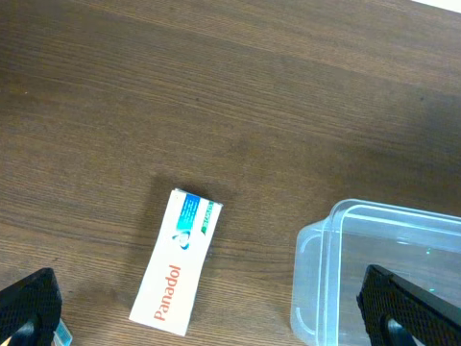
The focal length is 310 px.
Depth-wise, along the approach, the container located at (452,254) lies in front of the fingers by 8.1 inches.
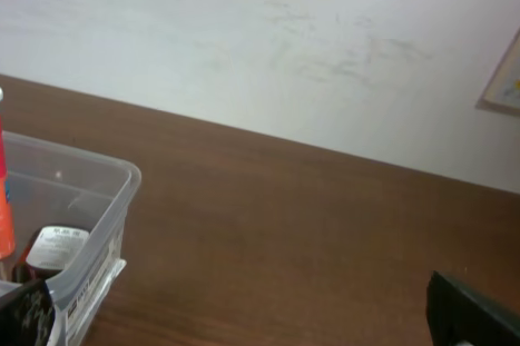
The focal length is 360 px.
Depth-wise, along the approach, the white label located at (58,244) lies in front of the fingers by 5.5 inches.
